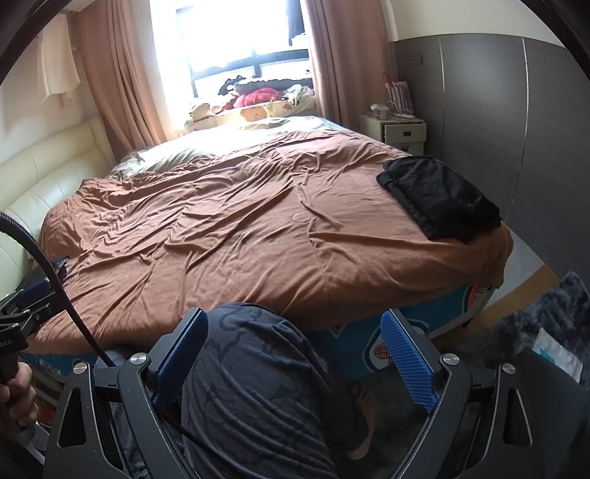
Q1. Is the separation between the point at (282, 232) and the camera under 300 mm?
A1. no

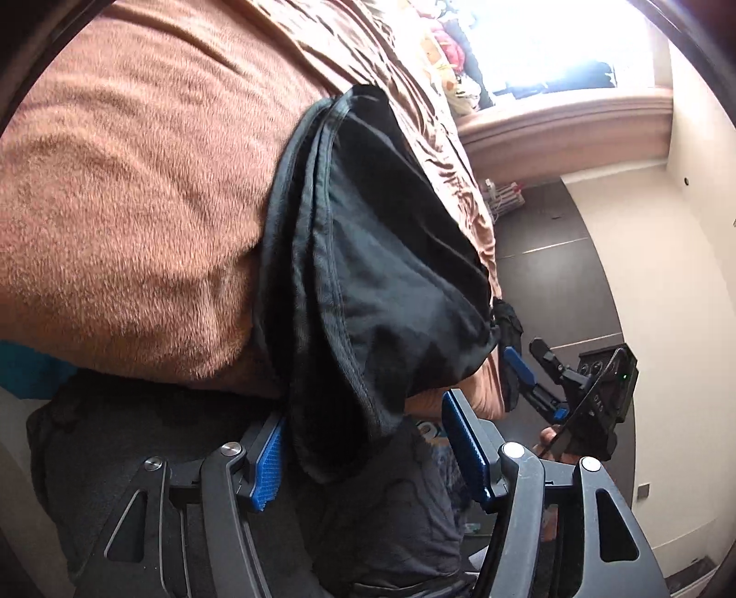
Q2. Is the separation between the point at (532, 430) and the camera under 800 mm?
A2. no

